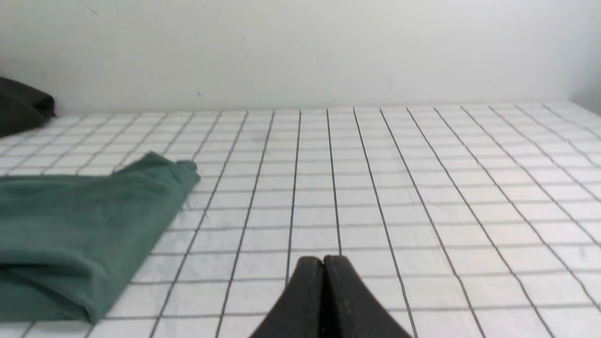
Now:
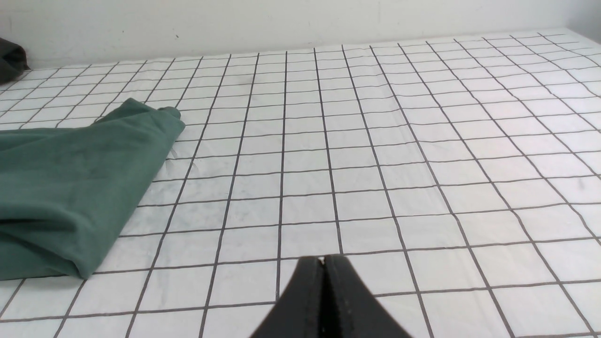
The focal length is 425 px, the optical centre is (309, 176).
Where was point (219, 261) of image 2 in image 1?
[226, 312]
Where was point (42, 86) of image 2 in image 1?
[66, 133]
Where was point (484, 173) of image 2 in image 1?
[488, 236]
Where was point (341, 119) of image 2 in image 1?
[350, 178]
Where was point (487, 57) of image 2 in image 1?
[492, 125]
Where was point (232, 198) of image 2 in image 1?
[241, 250]
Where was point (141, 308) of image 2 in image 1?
out of view
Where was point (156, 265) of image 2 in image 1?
[164, 314]
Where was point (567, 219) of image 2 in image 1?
[568, 286]
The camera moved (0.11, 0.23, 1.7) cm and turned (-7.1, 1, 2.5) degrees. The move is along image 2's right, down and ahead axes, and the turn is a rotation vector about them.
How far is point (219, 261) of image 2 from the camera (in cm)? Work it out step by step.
Match in image 1: (226, 312)
Lens distortion: small
With the camera's turn undone = (226, 312) rotated by (7.1, -1, -2.5) degrees = (226, 260)
Disparity in x = 226 − 219 = 7 px, too small to triangulate
Estimated depth ≈ 33.4 cm
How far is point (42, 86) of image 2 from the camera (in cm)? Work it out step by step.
Match in image 1: (66, 133)
Lens distortion: small
With the camera's turn undone = (66, 133) rotated by (7.1, -1, -2.5) degrees = (48, 89)
Disparity in x = 48 − 42 = 6 px, too small to triangulate
Estimated depth ≈ 65.7 cm
